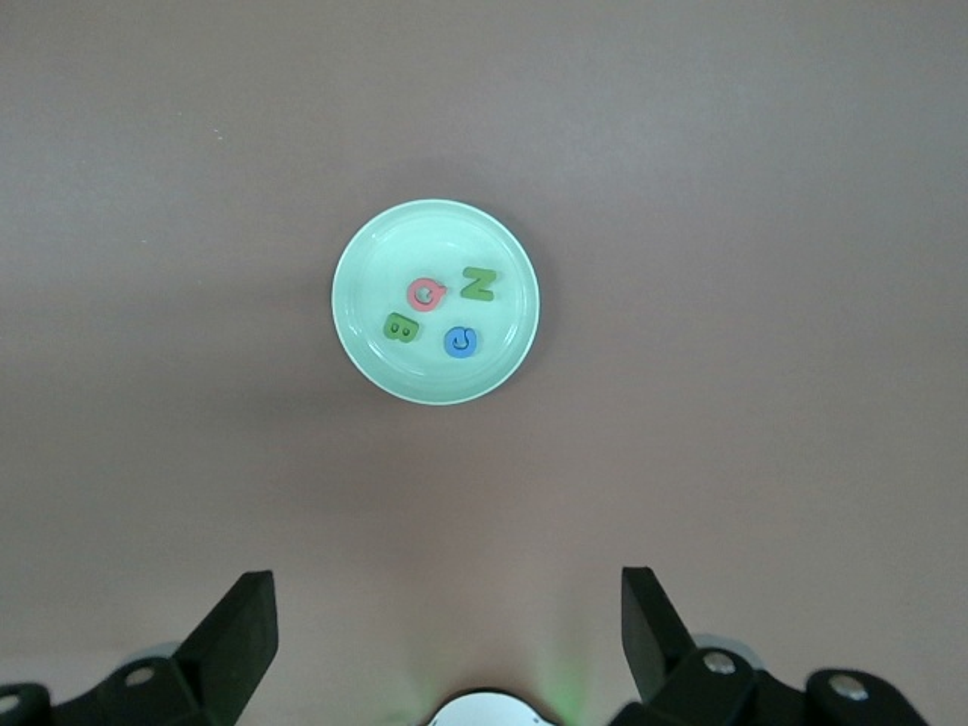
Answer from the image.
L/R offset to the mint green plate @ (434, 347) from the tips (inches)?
Left by 1.5 inches.
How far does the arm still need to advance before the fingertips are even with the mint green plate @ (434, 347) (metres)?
0.434 metres.
